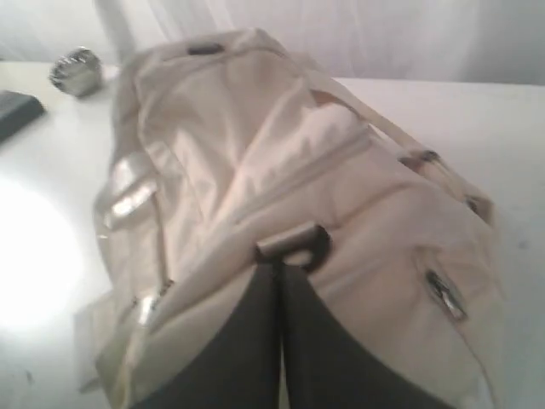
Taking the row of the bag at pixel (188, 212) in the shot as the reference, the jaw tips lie below it.
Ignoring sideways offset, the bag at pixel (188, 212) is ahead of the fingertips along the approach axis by 26.8 centimeters.
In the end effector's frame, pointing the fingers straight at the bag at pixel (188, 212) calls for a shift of 7.8 centimeters to the left and 9.1 centimeters down.
